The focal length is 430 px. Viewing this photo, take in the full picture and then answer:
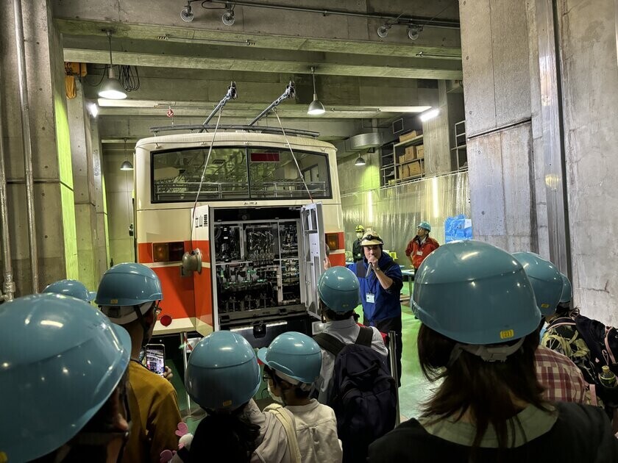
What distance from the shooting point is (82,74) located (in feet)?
29.9

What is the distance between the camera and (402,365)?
5.95m

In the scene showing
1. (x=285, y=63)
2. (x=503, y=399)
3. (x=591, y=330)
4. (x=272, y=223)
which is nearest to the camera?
(x=503, y=399)

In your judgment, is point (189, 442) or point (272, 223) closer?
point (189, 442)

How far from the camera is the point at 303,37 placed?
636 centimetres

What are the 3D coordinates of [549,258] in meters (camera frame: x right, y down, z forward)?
(2.39, 0.27, 4.25)

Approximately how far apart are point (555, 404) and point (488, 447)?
0.83ft

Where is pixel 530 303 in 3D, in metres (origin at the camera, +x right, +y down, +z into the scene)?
(0.60, 0.20, 1.16)

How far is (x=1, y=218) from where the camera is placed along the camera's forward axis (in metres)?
4.32

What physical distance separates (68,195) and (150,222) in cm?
114

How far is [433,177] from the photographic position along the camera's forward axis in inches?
441

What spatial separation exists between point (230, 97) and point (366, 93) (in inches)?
293

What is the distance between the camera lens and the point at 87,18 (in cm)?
545

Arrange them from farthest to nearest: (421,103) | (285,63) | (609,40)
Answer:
(421,103) > (285,63) > (609,40)

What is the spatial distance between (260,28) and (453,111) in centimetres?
774

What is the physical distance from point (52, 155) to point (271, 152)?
2488 mm

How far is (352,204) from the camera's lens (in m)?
15.8

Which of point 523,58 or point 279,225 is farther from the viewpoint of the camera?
point 279,225

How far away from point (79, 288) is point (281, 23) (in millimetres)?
4805

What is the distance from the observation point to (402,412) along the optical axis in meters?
4.46

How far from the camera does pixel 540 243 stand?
4398 mm

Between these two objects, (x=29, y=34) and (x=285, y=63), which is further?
(x=285, y=63)

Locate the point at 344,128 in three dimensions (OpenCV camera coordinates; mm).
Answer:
(1303, -3748, 15609)
